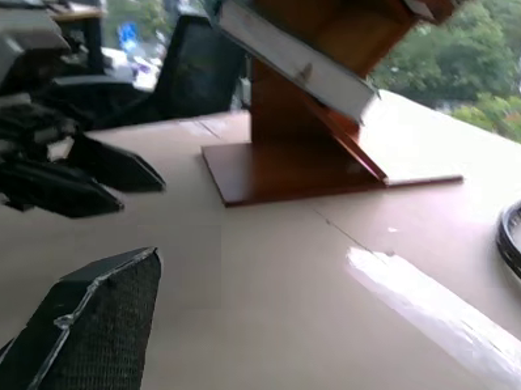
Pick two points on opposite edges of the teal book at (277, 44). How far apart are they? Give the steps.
Real size ~ 3.3 cm
Endpoints: (265, 62), (286, 32)
Apparent size = sqrt((286 - 265)**2 + (62 - 32)**2) = 37 px
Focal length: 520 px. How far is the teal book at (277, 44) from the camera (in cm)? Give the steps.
Depth = focal length * real size / apparent size = 520 * 3.3 / 37 = 46.4 cm
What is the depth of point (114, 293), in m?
0.081
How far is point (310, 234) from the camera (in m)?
0.487
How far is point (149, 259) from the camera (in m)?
0.097
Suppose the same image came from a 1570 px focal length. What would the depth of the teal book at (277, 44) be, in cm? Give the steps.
Depth = focal length * real size / apparent size = 1570 * 3.3 / 37 = 140.0 cm
